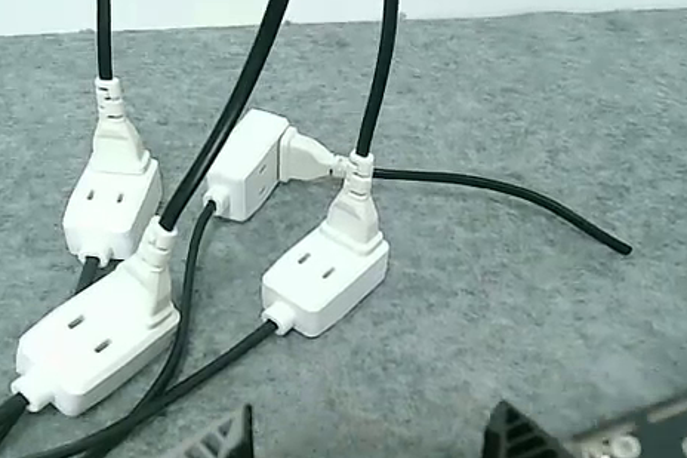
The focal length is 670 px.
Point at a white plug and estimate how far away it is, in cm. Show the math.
Position in the image: (119, 191)
Edges: (85, 166), (160, 184)
Apparent span = √((160 − 85)² + (184 − 166)²) = 77 px
Actual span ≈ 2.6 cm
Distance from the camera = focal length × actual span / apparent span = 670 × 2.6 / 77 = 22.6 cm
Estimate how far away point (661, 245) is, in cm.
24.8
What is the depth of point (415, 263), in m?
0.232
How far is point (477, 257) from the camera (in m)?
0.236
